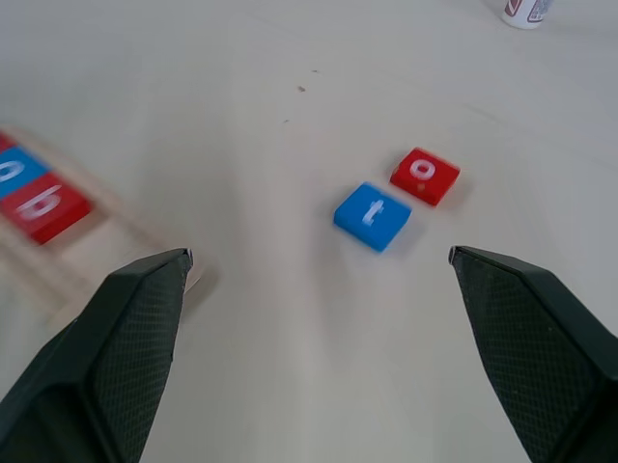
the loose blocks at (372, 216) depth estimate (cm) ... 21.5
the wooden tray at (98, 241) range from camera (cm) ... 20.7
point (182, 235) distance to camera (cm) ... 21.6
